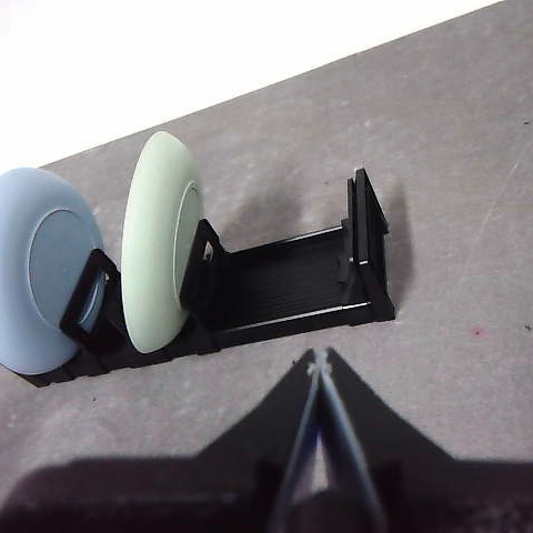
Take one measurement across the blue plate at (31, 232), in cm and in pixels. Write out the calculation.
True size ≈ 18.1 cm
Edge pixels: (3, 364), (50, 172)
Size in pixels = √((50 − 3)² + (364 − 172)²) = 198 px
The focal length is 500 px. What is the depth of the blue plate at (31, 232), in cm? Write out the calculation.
Depth = focal length × true size / size in pixels = 500 × 18.1 / 198 = 45.7 cm
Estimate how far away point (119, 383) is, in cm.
50.4
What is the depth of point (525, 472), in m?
0.06
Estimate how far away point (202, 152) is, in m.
0.75
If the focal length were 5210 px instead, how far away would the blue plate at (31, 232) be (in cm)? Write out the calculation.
Depth = focal length × true size / size in pixels = 5210 × 18.1 / 198 = 476.3 cm
